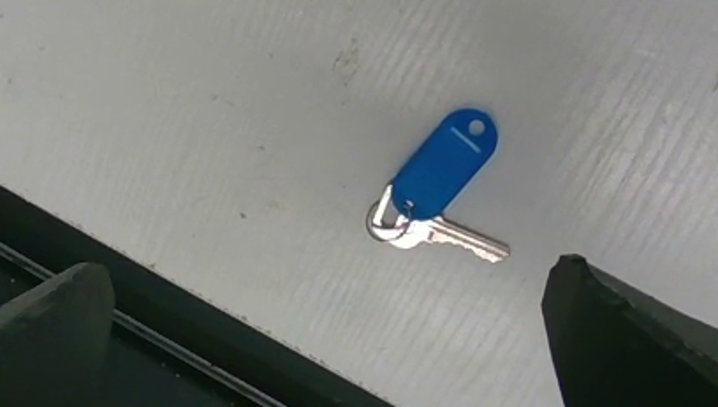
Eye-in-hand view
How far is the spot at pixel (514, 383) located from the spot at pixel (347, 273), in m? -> 0.078 m or so.
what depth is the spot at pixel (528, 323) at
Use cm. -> I'd estimate 29.8 cm.
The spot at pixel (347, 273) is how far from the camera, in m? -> Close to 0.308 m.
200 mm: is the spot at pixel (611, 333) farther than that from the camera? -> No
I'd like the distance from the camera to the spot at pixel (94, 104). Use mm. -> Approximately 314 mm.
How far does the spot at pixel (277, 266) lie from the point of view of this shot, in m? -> That's 0.312 m.
